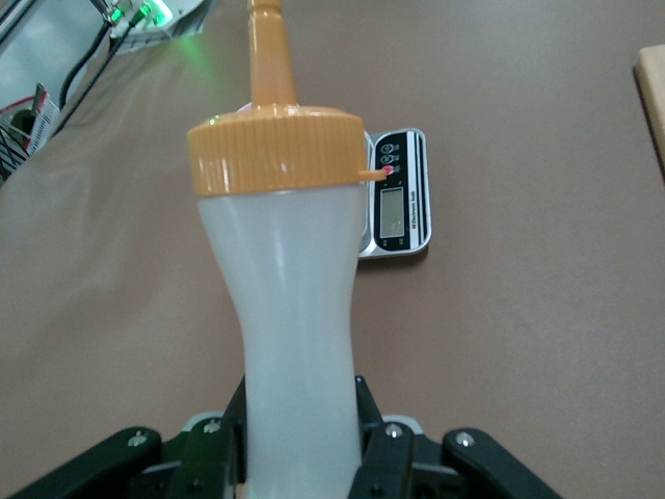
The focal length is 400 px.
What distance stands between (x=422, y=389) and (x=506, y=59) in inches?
14.60

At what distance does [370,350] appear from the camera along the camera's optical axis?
1.101ft

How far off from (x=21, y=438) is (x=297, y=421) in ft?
1.50

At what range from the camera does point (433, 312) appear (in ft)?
1.10

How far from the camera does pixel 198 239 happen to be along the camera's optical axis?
0.46 metres

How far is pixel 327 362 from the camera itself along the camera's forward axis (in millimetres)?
101

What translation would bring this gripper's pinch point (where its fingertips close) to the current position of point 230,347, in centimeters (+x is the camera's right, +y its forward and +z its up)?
(-8.9, 21.6, -3.1)

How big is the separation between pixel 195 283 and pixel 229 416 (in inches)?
12.87

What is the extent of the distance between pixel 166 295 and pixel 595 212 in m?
0.42

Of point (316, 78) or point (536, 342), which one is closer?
point (536, 342)

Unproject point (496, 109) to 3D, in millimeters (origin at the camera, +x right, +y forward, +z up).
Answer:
(168, 417, 148)

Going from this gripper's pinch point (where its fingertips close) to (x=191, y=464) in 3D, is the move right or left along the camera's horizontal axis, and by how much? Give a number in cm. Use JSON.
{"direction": "left", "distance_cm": 2.4}

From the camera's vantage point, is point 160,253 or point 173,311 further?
point 160,253

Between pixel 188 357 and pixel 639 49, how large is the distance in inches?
21.18

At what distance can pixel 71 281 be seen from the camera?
1.619ft

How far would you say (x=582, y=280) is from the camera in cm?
31.0

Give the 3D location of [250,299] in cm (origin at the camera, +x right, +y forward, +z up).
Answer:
(-2.1, 9.9, -1.2)

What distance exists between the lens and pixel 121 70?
2.403 feet

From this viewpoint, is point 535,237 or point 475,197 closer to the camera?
point 535,237

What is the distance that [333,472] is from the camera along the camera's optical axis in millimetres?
102

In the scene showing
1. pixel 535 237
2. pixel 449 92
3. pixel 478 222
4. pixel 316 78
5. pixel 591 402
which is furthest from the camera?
pixel 316 78

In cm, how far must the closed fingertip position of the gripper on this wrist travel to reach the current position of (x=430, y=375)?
17.4

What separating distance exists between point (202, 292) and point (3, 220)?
1.364 ft

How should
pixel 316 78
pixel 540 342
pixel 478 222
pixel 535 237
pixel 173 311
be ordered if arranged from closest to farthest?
1. pixel 540 342
2. pixel 535 237
3. pixel 478 222
4. pixel 173 311
5. pixel 316 78

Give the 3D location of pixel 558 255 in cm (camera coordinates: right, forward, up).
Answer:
(18.1, 32.5, -0.3)

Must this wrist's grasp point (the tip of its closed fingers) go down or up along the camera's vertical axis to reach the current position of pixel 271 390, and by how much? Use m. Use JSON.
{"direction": "up", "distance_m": 0.025}

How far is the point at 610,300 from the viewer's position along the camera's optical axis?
296 mm
